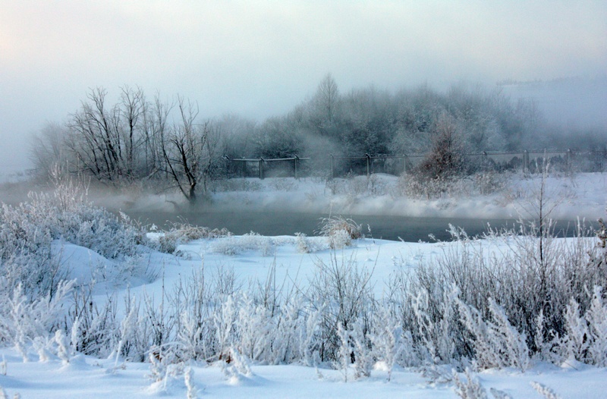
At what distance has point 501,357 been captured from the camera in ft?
9.67

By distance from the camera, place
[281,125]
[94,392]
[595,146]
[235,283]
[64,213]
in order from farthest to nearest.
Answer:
[281,125] > [595,146] > [64,213] > [235,283] > [94,392]

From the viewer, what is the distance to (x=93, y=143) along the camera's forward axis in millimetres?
28328

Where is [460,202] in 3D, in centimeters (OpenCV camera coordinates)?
(854, 14, 2231)

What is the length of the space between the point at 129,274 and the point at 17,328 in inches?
167

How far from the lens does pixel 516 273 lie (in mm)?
4230

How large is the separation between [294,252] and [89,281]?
19.1 feet

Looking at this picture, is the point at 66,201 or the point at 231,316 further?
the point at 66,201

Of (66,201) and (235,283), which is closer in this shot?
(235,283)

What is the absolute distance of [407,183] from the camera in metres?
24.5

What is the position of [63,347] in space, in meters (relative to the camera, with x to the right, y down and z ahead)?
(-1.46, 0.90, 2.50)

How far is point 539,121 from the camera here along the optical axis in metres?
42.7

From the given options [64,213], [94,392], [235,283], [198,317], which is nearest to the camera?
[94,392]

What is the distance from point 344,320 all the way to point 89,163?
28.9 m

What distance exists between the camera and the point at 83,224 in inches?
317

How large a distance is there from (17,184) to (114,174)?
216 inches

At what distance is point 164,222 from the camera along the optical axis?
22.8 m

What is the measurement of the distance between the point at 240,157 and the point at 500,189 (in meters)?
22.3

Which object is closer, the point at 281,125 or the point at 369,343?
the point at 369,343

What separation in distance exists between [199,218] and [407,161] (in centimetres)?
1504

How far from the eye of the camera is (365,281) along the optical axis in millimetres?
4656

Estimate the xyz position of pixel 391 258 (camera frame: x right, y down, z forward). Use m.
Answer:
(1.95, 1.30, 9.08)

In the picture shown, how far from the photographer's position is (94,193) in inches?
1099
